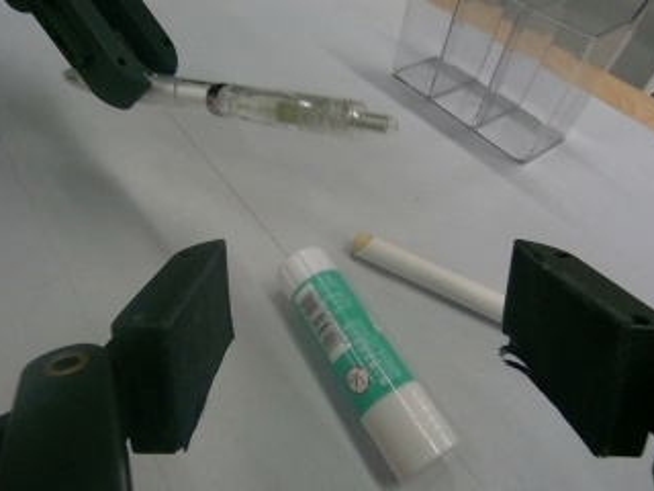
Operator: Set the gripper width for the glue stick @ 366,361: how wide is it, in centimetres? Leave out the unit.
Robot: 2.4
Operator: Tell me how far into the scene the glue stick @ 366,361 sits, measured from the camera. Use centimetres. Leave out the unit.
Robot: 16.4
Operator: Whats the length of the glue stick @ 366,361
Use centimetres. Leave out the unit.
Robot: 9.4
